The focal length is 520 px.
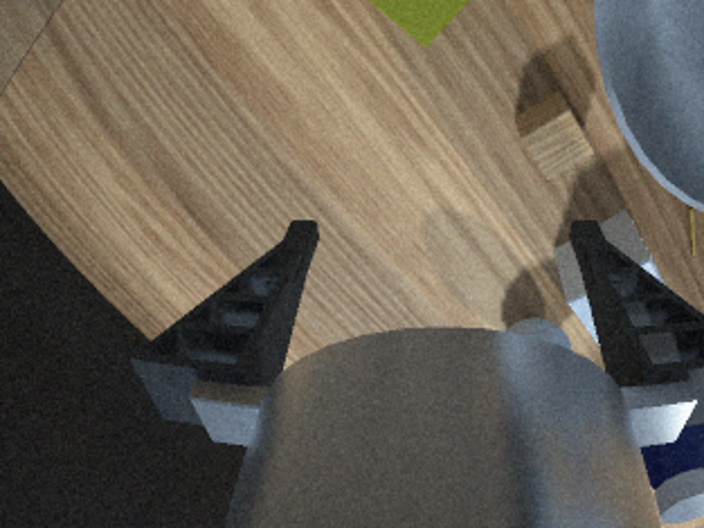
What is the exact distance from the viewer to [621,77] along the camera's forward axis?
15.4 centimetres

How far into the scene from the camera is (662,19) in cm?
15.8

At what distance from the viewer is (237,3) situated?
192mm

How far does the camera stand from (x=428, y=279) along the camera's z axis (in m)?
0.262

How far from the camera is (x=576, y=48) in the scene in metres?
0.178

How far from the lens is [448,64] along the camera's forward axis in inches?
7.60

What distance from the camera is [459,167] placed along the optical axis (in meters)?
0.221

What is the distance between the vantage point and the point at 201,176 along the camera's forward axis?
0.248 metres

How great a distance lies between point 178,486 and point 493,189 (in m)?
0.374

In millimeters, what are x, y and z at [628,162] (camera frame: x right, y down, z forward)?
(123, -42, 204)

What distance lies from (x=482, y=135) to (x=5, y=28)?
116.0cm

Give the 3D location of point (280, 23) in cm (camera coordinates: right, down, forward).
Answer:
(-3.2, -9.7, 19.5)
